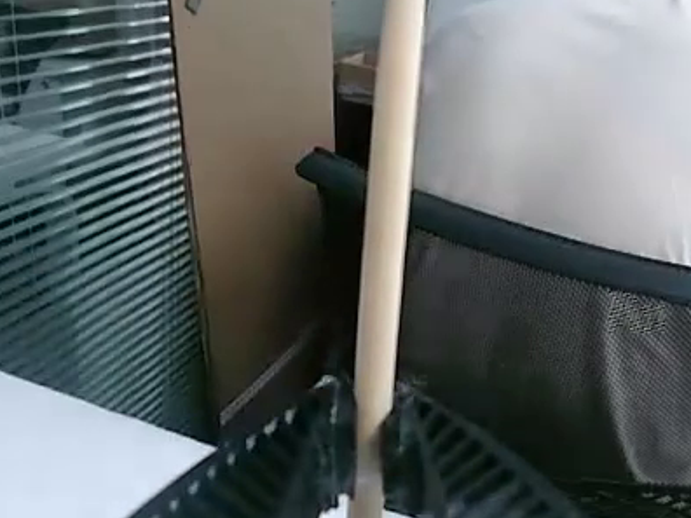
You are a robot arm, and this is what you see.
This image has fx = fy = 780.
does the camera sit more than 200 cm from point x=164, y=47 No
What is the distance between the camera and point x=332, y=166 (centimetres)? Roughly 58.1 cm.
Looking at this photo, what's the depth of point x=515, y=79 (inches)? 29.8 in from the camera.
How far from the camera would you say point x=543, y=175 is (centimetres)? Estimated at 72.4 cm.
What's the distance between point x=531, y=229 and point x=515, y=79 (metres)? Around 0.283 m.
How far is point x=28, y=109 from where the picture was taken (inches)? 41.4 in, roughly.
